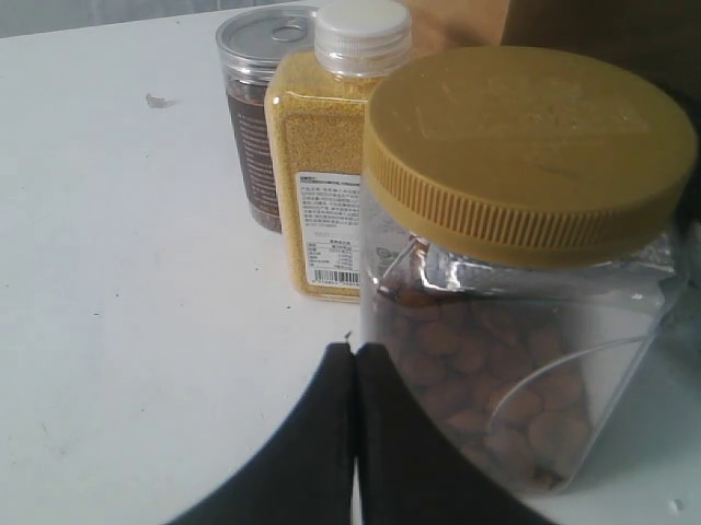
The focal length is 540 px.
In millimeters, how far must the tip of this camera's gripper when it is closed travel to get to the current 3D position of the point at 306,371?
161

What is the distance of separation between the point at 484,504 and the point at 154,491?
0.689 ft

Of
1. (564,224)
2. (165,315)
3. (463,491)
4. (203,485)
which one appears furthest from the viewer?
(165,315)

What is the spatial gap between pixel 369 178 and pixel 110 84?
18.16 inches

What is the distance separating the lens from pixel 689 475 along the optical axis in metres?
0.231

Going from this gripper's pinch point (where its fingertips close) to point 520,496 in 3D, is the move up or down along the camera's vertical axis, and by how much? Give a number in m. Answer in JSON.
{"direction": "down", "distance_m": 0.075}

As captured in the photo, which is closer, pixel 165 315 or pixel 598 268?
pixel 598 268

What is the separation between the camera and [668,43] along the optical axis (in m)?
0.257

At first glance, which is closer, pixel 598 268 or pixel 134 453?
pixel 598 268

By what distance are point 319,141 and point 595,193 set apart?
0.130 meters

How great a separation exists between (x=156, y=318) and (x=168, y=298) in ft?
0.053

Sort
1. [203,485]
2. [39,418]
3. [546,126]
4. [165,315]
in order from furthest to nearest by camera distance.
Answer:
[165,315]
[39,418]
[203,485]
[546,126]

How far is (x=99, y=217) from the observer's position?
1.229 ft

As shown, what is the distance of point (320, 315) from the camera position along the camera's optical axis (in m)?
0.302

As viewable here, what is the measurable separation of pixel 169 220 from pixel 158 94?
193 millimetres

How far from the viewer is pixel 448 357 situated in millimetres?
171

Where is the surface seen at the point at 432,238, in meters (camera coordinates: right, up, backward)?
(0.022, 0.000, -0.140)

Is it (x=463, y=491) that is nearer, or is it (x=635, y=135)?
(x=463, y=491)

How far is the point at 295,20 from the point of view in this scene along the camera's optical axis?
0.318m

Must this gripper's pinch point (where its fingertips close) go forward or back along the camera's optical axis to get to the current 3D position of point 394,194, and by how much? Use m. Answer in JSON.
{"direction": "forward", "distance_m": 0.022}

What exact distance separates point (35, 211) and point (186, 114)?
155mm

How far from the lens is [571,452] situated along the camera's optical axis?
0.649 ft

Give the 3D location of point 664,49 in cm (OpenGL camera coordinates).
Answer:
(15.0, 9.0, -25.9)

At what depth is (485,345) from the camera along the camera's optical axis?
0.533 ft

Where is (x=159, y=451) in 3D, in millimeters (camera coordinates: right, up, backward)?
(-85, -96, -245)

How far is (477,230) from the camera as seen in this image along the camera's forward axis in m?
0.131

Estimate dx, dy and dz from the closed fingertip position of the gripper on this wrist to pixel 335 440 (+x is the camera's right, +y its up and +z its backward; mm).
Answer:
(-4, 2, 41)
